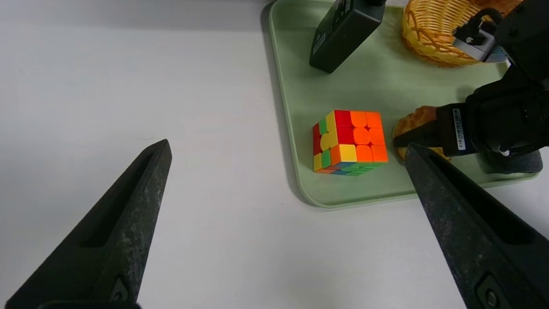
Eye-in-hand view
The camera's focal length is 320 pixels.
What is the distance between the camera and the small oval yellow wicker basket at (439, 27)? Tell me briefly.
18 inches.
Tell me the distance between the small oval yellow wicker basket at (439, 27) and the surface at (474, 74). Tell me briefly.
Close to 4 inches.
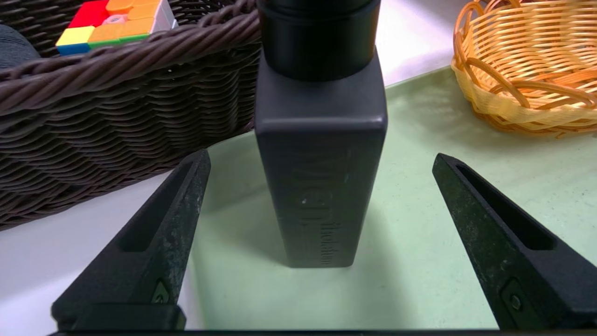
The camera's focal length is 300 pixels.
What is the distance between the camera and the dark bottle at (321, 177)? Tell me briefly.
3 inches.
Tell me the distance between the dark bottle at (321, 177) and the surface at (495, 203). Tell me briefly.
Close to 2 inches.
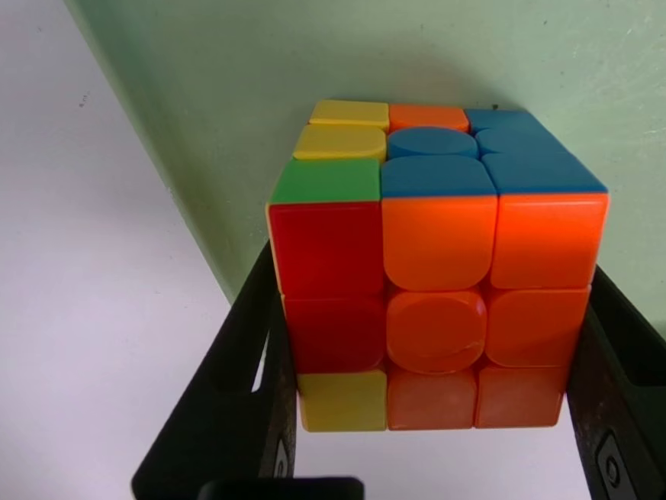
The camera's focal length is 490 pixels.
What is the distance between the camera and the puzzle cube at (432, 284)? Tell me briefly.
4 inches.
Tell me the distance between the surface at (194, 294) and the puzzle cube at (432, 284). Tell me briefly.
Close to 4 inches.
